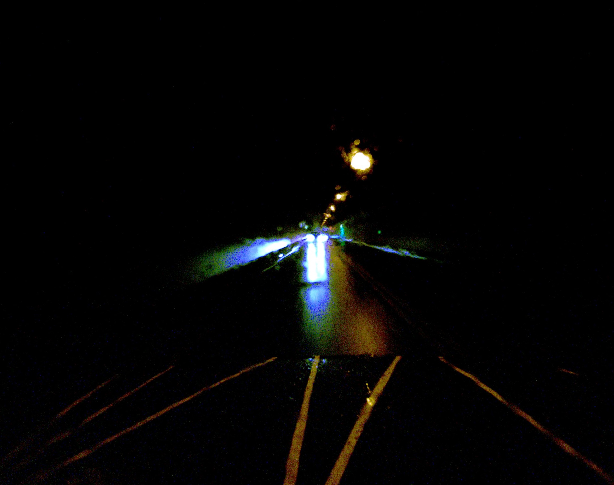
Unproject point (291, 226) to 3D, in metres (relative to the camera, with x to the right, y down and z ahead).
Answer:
(-2.10, -2.10, 32.04)

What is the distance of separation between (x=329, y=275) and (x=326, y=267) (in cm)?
189

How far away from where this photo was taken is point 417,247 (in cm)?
1594

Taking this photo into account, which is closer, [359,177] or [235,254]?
[235,254]

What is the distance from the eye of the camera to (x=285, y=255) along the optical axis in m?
16.5

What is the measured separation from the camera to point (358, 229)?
40225 mm

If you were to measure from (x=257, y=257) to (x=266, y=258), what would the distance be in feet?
3.51

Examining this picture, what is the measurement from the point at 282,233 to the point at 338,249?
5.93 m

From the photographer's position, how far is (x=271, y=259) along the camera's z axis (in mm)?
14087

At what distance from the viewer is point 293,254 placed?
18453 mm

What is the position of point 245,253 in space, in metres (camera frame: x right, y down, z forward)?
(-2.89, 0.52, 11.41)

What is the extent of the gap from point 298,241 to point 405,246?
2340 centimetres

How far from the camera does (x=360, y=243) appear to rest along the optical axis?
96.9 ft

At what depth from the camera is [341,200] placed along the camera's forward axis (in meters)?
25.6

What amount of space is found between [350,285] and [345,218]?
4956 cm

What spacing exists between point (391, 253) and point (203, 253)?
12.8 meters

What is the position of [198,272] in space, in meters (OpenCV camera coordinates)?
(-3.14, 0.85, 7.16)

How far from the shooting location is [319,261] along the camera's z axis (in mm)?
13406

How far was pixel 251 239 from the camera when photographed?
42.6ft
